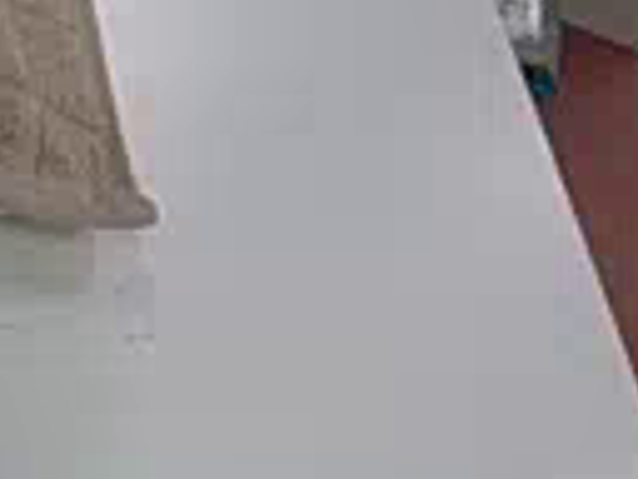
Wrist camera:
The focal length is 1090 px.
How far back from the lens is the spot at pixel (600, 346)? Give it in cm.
roughly 48.5cm
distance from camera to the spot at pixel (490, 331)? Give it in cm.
roughly 42.8cm
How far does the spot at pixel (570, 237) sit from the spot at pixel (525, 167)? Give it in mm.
roughly 39mm
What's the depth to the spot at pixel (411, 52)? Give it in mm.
roughly 469mm
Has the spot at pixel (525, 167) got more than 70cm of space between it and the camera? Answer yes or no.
no
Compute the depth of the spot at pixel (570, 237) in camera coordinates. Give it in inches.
roughly 19.9in
